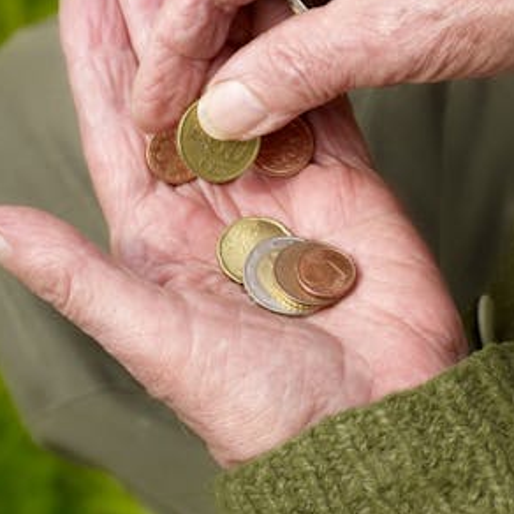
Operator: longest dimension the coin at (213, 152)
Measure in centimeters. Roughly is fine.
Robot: 2 cm.
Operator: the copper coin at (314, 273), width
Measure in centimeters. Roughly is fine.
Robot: 2 cm.
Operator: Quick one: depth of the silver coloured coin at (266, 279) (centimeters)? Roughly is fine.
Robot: 63 cm.
